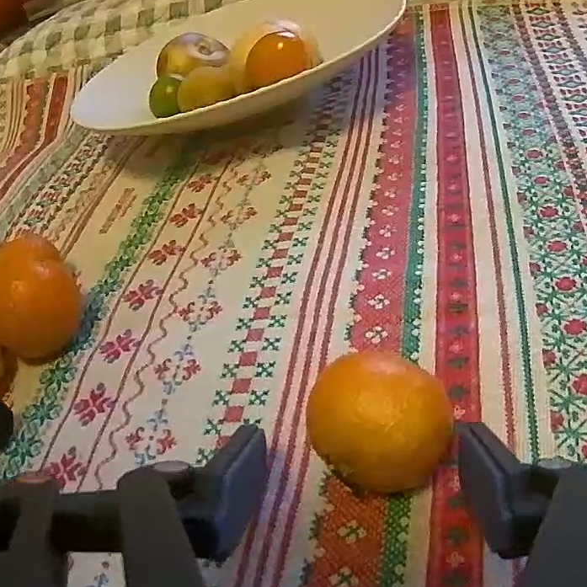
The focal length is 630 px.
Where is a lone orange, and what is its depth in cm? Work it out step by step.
Position in the image: (379, 423)
Edge pixels: (306, 423), (454, 423)
Apparent size = 454 − 306 = 148 px
Real size ≈ 3.4 cm
Distance = focal length × real size ÷ apparent size = 630 × 3.4 ÷ 148 = 14.5 cm
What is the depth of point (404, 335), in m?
0.188
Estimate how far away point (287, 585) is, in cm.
13.0
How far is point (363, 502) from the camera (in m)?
0.145
